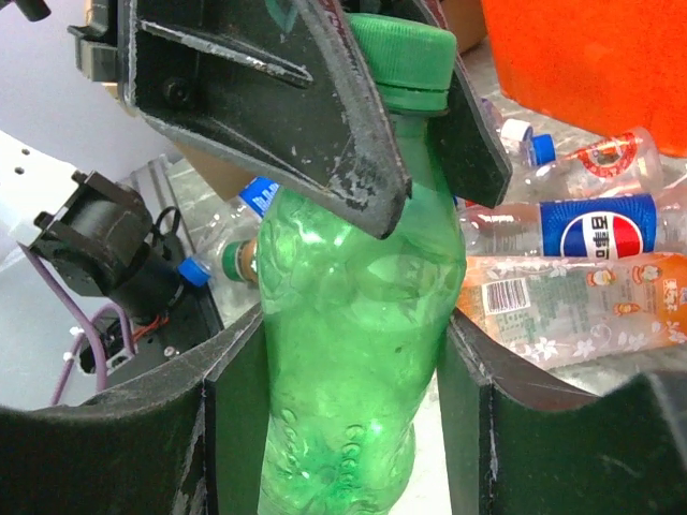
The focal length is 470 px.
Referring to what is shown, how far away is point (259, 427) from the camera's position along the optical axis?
11.9cm

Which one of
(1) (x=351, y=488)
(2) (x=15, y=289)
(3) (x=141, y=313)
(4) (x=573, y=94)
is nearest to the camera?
(1) (x=351, y=488)

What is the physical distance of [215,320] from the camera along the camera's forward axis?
465 millimetres

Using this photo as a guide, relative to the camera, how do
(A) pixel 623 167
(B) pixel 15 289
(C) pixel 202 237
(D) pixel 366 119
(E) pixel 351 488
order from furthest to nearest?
(B) pixel 15 289
(C) pixel 202 237
(A) pixel 623 167
(E) pixel 351 488
(D) pixel 366 119

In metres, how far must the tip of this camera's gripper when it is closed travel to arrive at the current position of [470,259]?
0.200

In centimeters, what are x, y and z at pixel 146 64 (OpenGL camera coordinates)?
(-5.0, 4.9, -12.2)

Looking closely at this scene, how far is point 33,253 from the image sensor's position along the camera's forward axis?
0.399 metres

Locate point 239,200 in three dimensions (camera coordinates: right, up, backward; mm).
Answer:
(-107, 60, -496)

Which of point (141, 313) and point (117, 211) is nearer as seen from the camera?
point (117, 211)

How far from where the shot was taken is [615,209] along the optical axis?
12.12 inches

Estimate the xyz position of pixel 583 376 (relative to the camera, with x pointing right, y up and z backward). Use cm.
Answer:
(16.3, -8.1, -30.3)

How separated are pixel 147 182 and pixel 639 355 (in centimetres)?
64.5

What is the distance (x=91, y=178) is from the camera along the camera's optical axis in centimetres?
40.1

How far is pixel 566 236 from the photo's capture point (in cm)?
31.3

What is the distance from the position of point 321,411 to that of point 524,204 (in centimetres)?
27.0

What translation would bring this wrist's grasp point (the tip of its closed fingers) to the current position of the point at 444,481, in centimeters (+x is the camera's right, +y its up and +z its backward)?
(6.0, -12.7, -14.8)

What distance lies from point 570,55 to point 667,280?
23.9 centimetres

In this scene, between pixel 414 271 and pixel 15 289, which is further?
pixel 15 289

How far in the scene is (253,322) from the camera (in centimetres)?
12.3

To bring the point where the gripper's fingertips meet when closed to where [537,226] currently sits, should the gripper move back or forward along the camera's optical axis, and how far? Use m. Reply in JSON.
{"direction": "forward", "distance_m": 0.176}

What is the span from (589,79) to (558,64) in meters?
0.034

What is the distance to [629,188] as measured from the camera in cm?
32.8

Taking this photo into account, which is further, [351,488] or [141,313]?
[141,313]

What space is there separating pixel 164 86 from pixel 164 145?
25.56 inches

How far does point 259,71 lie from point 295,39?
0.014 m

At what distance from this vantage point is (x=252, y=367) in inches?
4.43

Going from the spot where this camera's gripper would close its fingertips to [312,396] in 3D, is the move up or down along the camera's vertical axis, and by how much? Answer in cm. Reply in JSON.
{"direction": "down", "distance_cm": 2.0}
